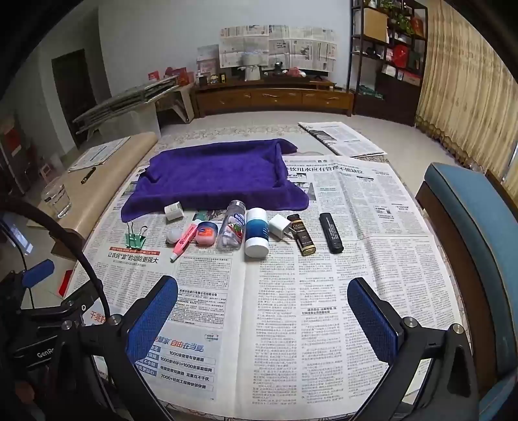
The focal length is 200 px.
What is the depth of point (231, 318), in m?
0.242
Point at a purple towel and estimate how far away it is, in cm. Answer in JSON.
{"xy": [204, 177], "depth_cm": 44.7}
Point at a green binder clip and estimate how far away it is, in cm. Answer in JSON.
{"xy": [133, 242], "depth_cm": 33.2}
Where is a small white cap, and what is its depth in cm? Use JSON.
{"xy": [277, 225], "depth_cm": 31.4}
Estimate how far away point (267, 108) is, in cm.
199.1
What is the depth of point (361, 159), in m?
0.496
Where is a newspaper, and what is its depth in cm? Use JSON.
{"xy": [256, 339], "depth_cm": 22.2}
